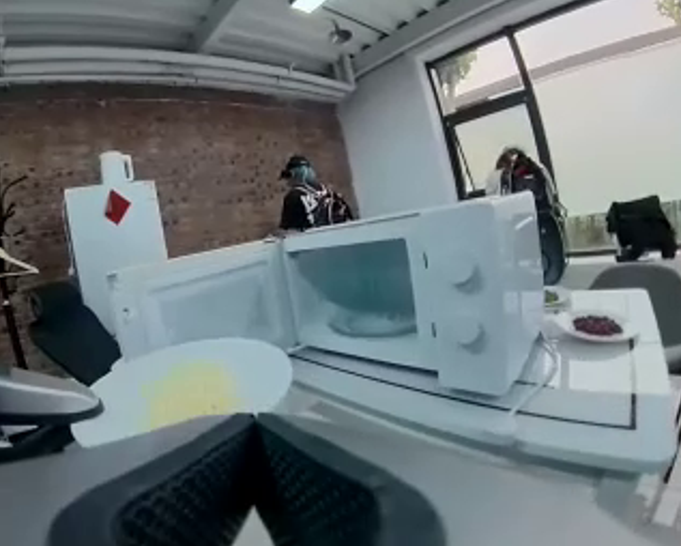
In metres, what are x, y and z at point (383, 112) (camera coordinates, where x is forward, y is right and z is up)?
(3.276, 0.508, 1.674)

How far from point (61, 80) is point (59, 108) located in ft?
0.690

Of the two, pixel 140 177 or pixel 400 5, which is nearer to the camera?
pixel 140 177

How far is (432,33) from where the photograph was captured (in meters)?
2.615

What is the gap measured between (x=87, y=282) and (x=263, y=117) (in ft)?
7.514

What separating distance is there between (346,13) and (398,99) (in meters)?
1.014

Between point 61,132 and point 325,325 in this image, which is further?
point 61,132

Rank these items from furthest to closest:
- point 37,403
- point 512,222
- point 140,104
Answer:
point 140,104 → point 512,222 → point 37,403

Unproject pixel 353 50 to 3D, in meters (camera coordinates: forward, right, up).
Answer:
(3.043, 0.238, 2.319)

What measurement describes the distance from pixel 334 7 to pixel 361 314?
9.047 feet

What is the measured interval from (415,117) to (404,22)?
3.045 feet

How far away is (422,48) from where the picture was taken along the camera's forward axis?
2.829 metres

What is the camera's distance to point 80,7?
1.293m

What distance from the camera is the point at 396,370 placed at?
520 mm

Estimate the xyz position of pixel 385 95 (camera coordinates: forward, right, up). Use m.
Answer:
(3.202, 0.539, 1.837)

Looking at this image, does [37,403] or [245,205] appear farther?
[245,205]

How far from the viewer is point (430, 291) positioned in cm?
42.4

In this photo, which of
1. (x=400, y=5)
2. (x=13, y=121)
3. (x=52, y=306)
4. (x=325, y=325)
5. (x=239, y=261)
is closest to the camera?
(x=239, y=261)

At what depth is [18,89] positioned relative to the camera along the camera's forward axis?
131.2 cm

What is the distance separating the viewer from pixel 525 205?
0.506m

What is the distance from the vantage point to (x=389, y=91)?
3151 mm

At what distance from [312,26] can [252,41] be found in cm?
55.9

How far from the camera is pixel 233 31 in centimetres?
217.4
